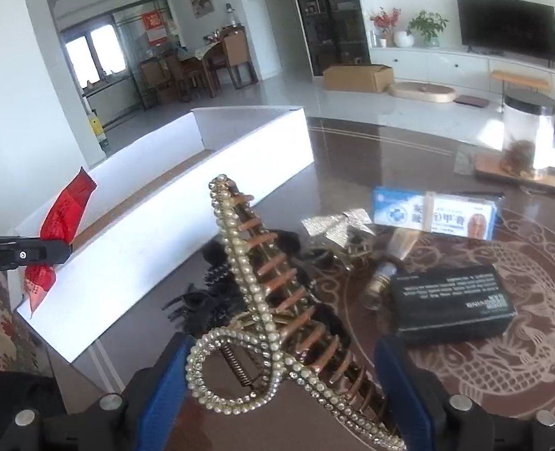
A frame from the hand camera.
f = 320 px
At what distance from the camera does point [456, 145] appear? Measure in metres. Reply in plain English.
0.49 m from the camera.

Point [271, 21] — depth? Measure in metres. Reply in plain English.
About 3.96 m.

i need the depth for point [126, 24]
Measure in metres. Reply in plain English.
It's roughly 4.21 m from the lens.

